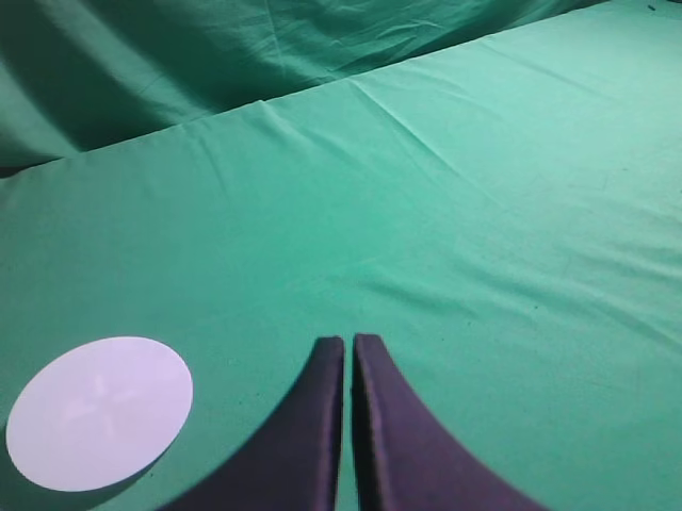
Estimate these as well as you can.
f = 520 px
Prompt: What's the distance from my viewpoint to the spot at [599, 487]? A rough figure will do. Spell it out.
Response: Thirty centimetres.

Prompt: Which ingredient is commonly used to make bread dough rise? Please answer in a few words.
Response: Yeast

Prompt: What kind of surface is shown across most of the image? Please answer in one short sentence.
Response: The surface is covered with a green cloth.

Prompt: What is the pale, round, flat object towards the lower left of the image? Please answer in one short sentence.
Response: It appears to be a plate.

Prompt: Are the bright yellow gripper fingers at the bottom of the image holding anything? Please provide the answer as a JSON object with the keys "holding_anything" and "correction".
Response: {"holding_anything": false, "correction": "The gripper fingers are dark, not bright yellow."}

